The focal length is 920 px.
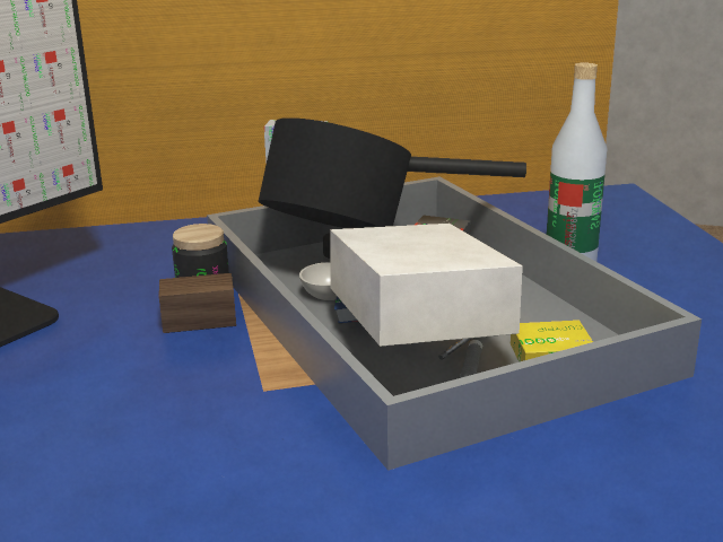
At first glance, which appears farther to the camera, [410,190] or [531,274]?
[410,190]

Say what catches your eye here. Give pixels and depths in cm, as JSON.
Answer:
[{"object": "box", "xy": [425, 283], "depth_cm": 95.7}, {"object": "block", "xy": [197, 303], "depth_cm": 118.2}, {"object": "jar", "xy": [199, 251], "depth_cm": 123.8}, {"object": "pot", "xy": [349, 173], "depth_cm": 121.6}]

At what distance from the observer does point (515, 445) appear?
0.94 metres

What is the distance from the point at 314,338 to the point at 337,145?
0.30 metres

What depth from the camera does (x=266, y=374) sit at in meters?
1.09

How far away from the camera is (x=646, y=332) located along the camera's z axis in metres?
1.01

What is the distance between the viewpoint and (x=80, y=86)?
1.27 meters

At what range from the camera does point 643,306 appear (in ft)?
3.62

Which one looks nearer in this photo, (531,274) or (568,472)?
(568,472)

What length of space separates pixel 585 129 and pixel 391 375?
1.485ft

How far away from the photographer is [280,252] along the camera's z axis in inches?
56.25

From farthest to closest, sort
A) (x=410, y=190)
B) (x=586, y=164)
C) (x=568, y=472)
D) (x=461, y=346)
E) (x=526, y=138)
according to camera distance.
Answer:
(x=526, y=138)
(x=410, y=190)
(x=586, y=164)
(x=461, y=346)
(x=568, y=472)

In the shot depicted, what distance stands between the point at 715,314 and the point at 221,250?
0.67 metres

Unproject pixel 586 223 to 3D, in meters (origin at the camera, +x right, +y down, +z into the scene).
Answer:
(0.319, -0.068, 1.291)

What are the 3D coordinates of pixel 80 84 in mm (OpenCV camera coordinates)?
(-383, -255, 1266)

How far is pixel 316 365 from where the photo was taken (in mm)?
1047

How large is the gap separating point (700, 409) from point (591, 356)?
0.466 ft

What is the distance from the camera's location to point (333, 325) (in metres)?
1.20
